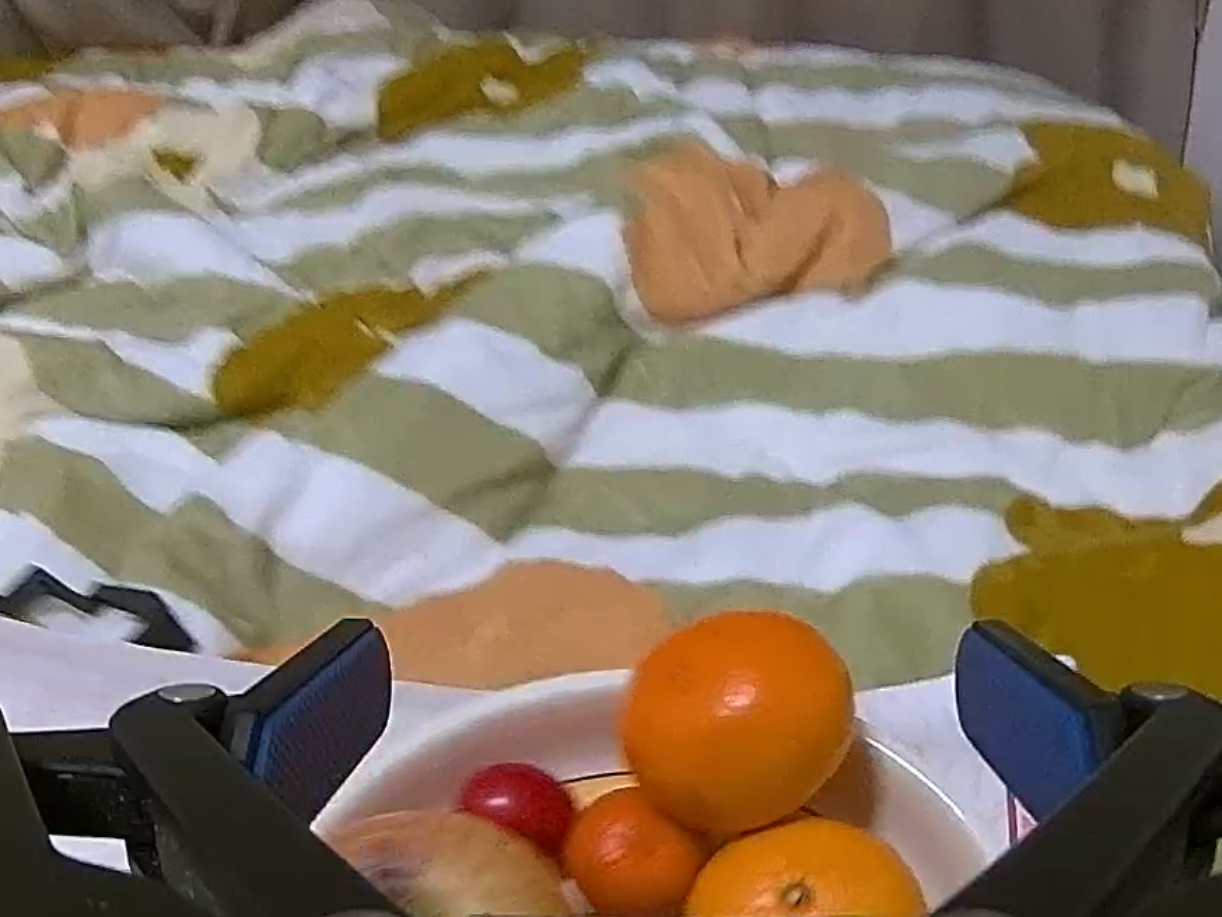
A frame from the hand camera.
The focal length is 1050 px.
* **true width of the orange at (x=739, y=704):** 2.3 inches
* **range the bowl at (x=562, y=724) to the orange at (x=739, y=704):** 2.6 inches
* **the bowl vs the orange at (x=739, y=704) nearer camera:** the orange
